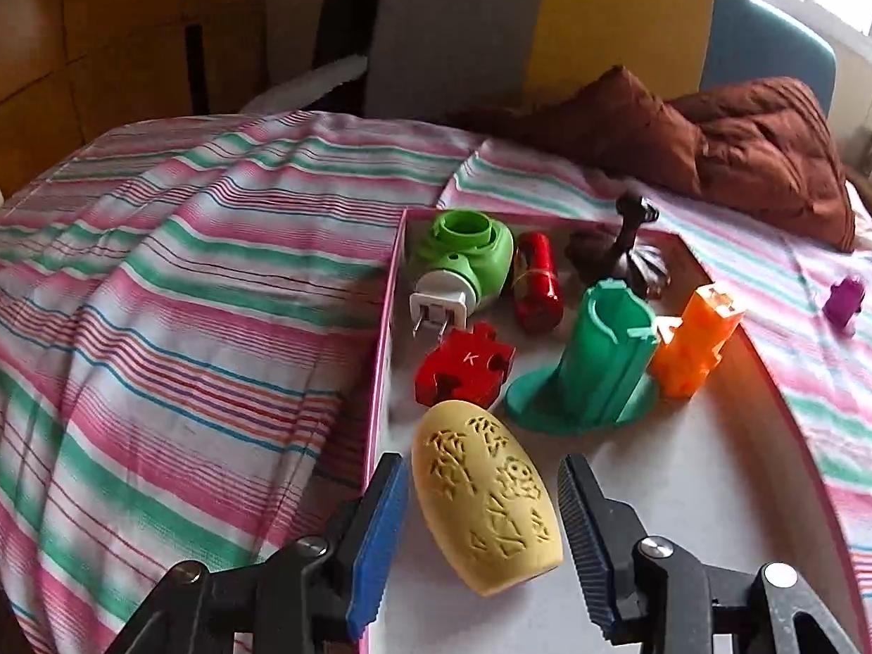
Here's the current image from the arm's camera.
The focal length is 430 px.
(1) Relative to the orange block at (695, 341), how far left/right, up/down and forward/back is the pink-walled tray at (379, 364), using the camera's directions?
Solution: Left: 13.7 cm, down: 0.9 cm, back: 1.6 cm.
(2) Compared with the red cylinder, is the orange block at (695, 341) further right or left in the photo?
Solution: Right.
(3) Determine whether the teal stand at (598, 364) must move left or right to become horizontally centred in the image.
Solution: Left.
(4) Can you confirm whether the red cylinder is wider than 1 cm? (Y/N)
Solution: Y.
